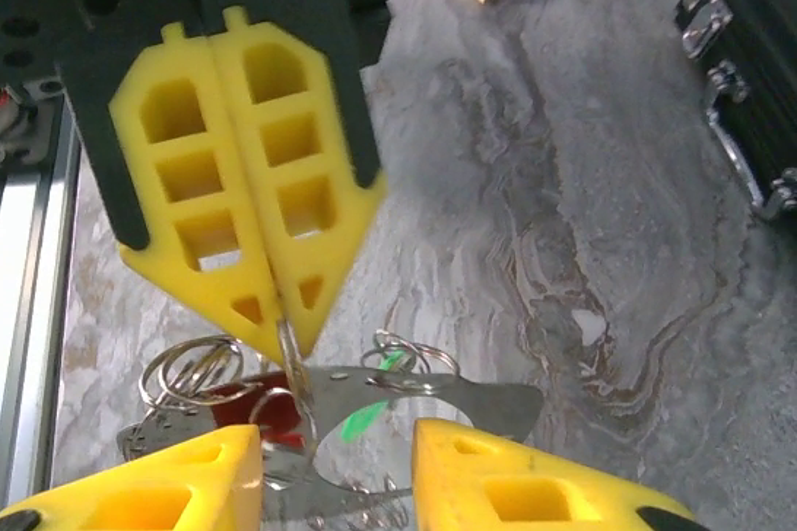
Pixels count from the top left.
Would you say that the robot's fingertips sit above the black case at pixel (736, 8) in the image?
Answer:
No.
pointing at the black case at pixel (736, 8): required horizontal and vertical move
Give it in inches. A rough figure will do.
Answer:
Right 11 inches, then up 2 inches.
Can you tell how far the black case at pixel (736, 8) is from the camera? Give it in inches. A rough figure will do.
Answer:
15 inches.
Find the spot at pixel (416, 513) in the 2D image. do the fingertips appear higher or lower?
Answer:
Higher.
